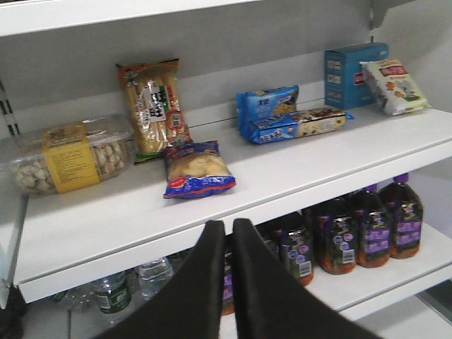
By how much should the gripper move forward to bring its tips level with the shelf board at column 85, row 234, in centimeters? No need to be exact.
33 centimeters forward.

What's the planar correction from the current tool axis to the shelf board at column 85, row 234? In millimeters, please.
The in-plane displacement from the gripper axis to the shelf board at column 85, row 234 amounts to 198 millimeters to the left and 214 millimeters down.

